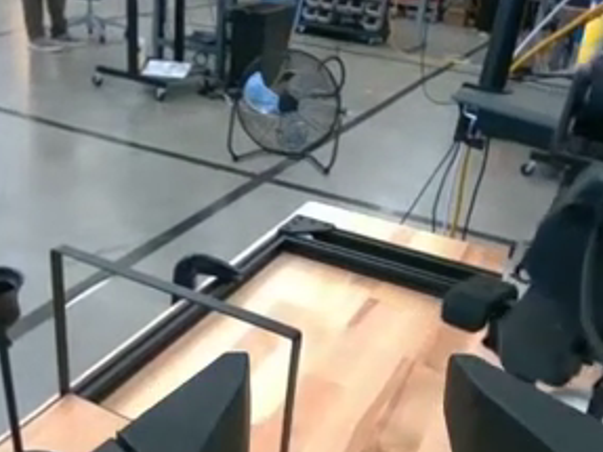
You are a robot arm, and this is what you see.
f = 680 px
When you look at this photo, can you tell me which of the two, pixel (179, 53) or pixel (78, 446), is positioned farther away from the camera that took it? Use a full sentence.
Answer: Ranking pixel (179, 53) and pixel (78, 446) by depth, the farther comes out as pixel (179, 53).
Looking at this photo, what's the depth of pixel (32, 352)? Use a full sentence.
Answer: Measured from the camera, pixel (32, 352) is 1.69m away.
What depth would a depth sensor at the camera report for pixel (562, 242)? Use a full sentence.
Answer: Looking through the camera, pixel (562, 242) is about 0.39m away.
farther from camera: pixel (143, 209) or pixel (288, 62)? Use a full sentence.
Answer: Ranking pixel (143, 209) and pixel (288, 62) by depth, the farther comes out as pixel (288, 62).
Distance of pixel (246, 135) from the lens? Use a full sentence.
Answer: From where the picture was taken, pixel (246, 135) is about 3.33m away.
Pixel (246, 135) to pixel (78, 446), how far? Use a full sentence.
Answer: Pixel (246, 135) and pixel (78, 446) sit about 2.86m from each other.
